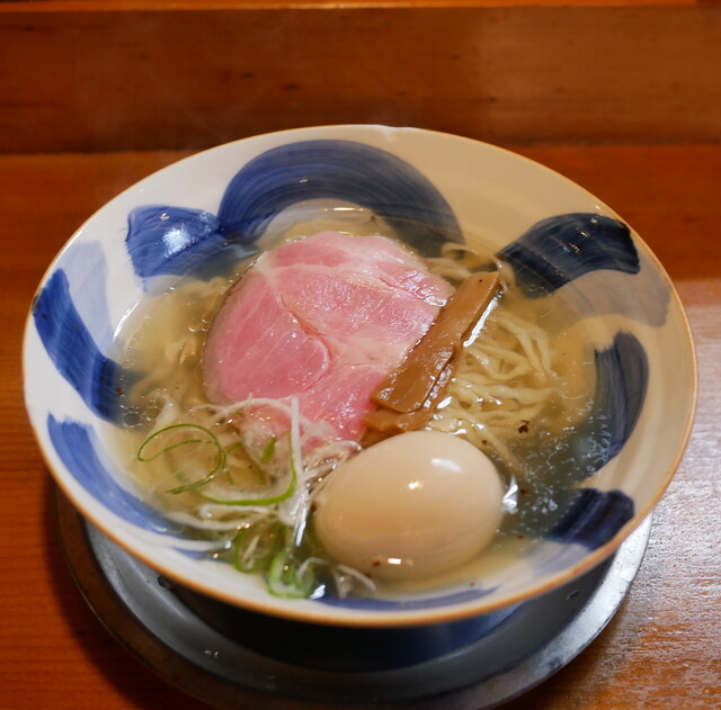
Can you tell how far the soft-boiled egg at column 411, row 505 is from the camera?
Its depth is about 12 in.

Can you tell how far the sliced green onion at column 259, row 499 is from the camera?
Its depth is about 13 in.

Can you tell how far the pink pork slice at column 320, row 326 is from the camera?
Its depth is about 15 in.

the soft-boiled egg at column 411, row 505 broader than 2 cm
yes

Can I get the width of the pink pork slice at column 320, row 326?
Something like 3 in.

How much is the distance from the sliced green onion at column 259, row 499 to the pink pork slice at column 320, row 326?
Roughly 3 in in a straight line.

